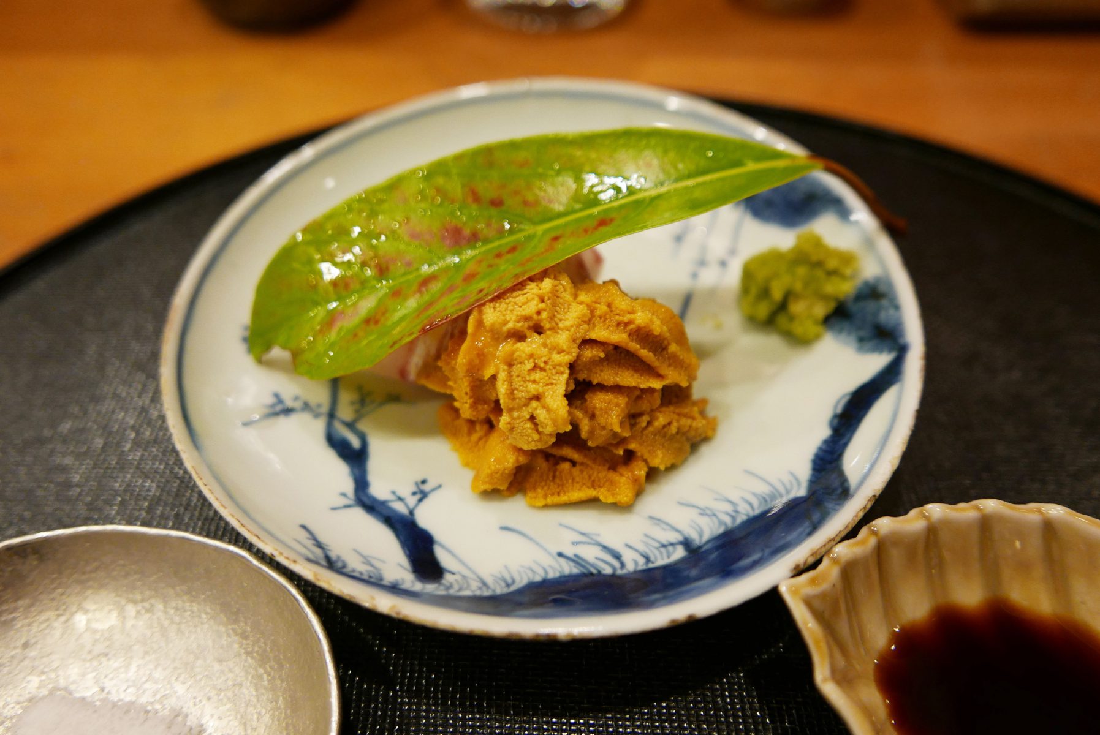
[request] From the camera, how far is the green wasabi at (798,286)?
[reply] 7.5 in
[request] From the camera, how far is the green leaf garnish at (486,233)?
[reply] 6.7 in
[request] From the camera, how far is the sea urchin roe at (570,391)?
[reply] 6.5 in
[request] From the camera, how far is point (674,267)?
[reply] 8.4 in
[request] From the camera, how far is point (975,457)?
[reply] 7.6 in
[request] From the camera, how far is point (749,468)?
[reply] 6.8 in
